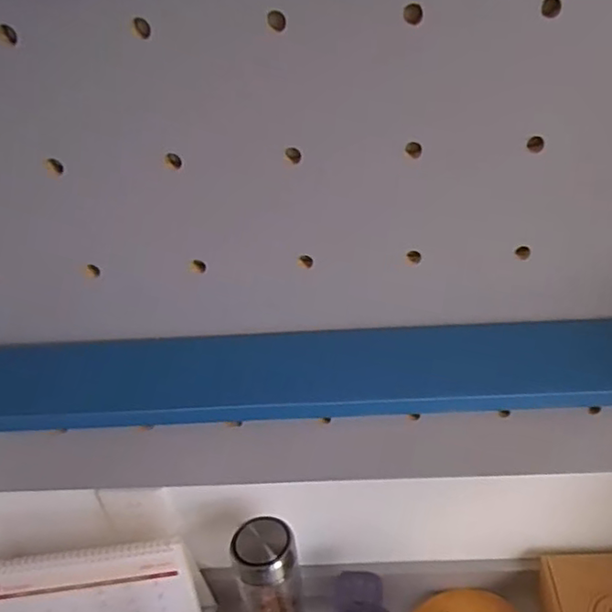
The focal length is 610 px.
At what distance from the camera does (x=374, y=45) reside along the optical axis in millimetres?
544

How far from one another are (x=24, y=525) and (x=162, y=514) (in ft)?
0.691

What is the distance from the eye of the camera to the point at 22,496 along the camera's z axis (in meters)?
0.870

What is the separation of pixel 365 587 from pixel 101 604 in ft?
1.102

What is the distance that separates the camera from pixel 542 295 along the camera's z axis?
0.591m

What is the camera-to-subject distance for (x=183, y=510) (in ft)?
2.719

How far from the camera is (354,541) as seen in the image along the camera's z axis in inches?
34.23

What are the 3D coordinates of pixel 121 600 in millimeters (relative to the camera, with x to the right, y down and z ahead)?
(-228, 371, 771)

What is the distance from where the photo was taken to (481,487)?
837 millimetres

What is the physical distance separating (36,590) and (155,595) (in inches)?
6.09

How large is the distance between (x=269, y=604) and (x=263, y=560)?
150 millimetres

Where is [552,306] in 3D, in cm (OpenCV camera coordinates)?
(25.0, 0.0, 59.1)

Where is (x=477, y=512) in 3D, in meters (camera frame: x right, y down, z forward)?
(0.249, 0.299, 0.839)

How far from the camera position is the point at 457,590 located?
0.827 m

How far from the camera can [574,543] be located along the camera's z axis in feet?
2.573

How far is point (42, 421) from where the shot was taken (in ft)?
1.880
